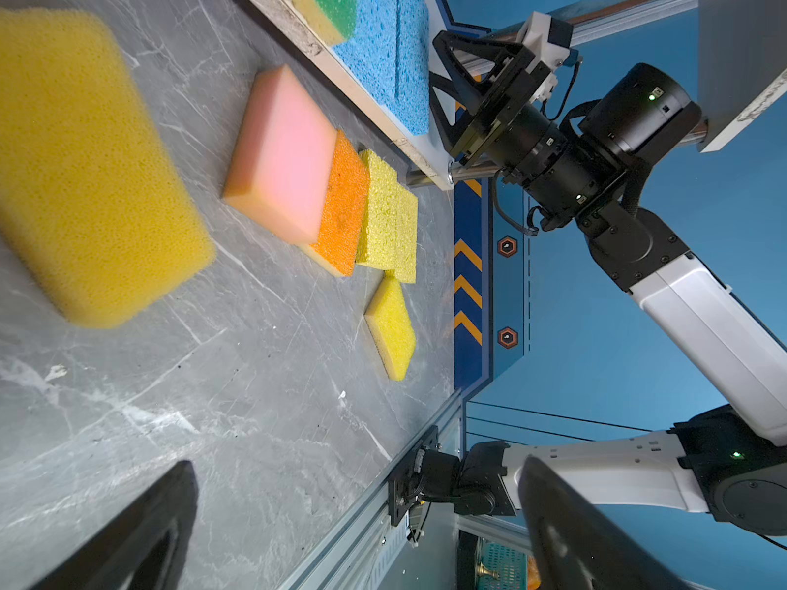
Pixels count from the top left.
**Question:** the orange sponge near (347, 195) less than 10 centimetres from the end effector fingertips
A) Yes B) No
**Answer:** B) No

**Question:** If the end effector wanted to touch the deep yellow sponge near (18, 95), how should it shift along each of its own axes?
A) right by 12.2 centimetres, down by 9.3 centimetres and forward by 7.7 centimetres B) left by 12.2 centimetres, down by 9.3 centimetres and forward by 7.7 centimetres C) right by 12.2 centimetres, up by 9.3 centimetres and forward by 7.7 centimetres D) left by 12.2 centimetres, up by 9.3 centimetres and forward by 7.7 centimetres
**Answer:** D) left by 12.2 centimetres, up by 9.3 centimetres and forward by 7.7 centimetres

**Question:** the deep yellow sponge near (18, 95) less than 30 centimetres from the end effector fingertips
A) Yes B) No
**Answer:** A) Yes

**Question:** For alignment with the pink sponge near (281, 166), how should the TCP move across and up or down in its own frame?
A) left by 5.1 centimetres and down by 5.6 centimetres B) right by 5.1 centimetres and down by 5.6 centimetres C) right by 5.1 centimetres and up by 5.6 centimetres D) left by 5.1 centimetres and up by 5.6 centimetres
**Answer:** D) left by 5.1 centimetres and up by 5.6 centimetres

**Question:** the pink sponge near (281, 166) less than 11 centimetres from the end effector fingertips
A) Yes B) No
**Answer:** B) No

